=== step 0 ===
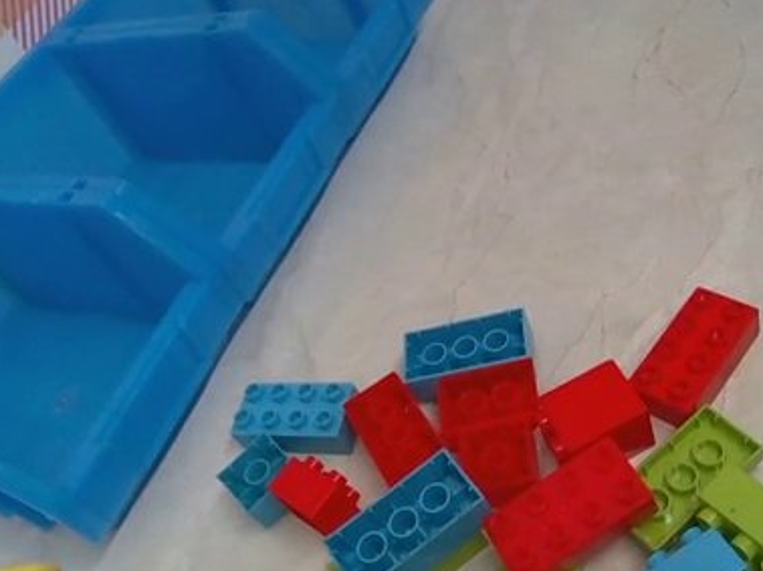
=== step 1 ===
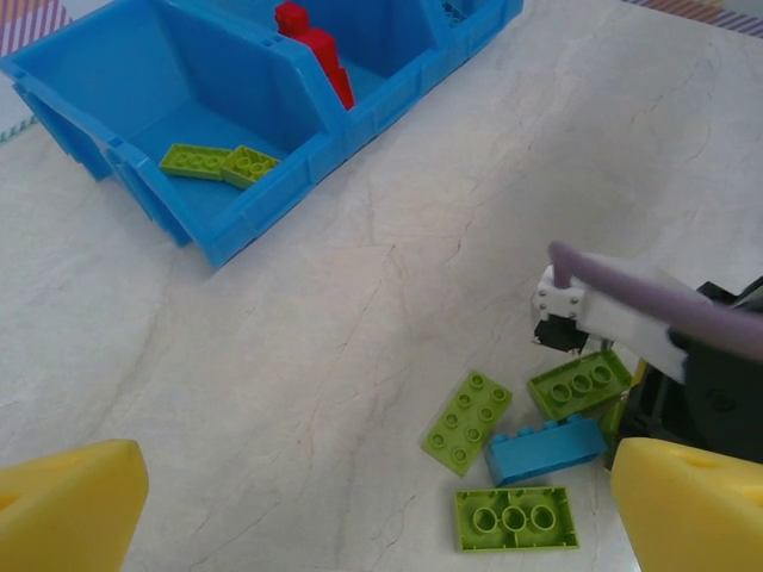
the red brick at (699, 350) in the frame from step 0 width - 3.6 centimeters
